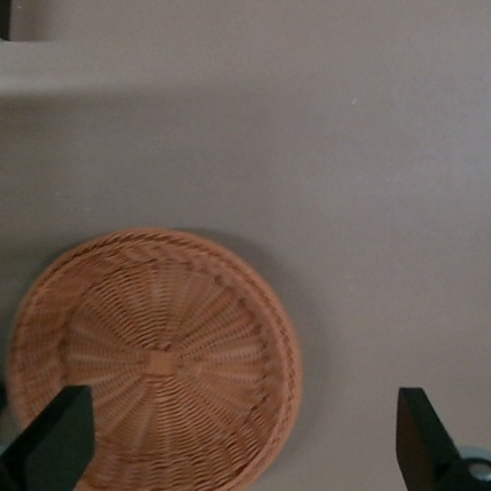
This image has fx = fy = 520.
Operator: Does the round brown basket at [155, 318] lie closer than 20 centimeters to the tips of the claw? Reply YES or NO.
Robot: NO
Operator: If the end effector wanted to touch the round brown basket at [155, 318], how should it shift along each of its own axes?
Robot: left: 12.4 centimeters / down: 10.3 centimeters / forward: 36.5 centimeters
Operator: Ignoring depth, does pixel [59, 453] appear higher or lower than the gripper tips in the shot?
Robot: lower
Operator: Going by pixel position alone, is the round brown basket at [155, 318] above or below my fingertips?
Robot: above
